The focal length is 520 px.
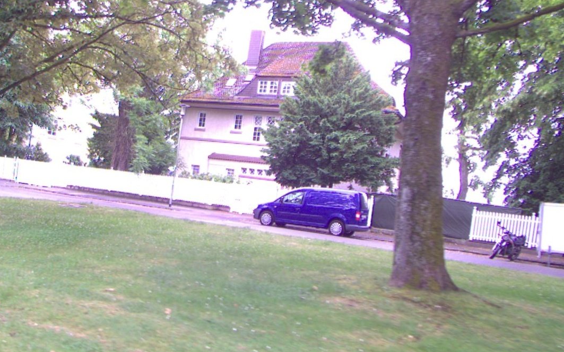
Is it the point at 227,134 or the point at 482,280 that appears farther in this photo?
the point at 227,134

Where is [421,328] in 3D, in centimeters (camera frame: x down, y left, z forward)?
(167, -156, 603)

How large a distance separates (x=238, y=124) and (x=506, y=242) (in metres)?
21.7

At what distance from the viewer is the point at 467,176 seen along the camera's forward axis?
42.3 meters

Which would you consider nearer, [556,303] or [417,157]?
[417,157]

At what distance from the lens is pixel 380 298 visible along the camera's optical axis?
23.2 feet

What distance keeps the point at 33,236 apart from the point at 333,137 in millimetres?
17569

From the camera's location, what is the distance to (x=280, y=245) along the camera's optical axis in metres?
12.6

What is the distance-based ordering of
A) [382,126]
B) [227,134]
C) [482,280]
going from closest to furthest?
[482,280] < [382,126] < [227,134]

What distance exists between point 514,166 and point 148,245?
757 inches

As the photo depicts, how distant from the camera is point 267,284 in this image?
7.65 metres

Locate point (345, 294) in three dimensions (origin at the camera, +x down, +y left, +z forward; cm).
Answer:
(158, -87, 726)

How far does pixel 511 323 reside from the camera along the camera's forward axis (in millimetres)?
6651

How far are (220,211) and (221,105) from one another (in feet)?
32.8

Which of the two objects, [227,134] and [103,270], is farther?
[227,134]

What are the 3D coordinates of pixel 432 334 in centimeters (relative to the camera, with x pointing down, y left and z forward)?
(168, -164, 586)

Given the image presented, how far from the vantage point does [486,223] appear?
23193 millimetres

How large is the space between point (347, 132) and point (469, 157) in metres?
21.0

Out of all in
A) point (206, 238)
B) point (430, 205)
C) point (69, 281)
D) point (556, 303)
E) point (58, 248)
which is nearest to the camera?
point (69, 281)

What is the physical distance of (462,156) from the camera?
4234cm

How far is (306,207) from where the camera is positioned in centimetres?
2117

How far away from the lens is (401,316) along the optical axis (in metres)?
6.41

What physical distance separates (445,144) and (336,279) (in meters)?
2.49
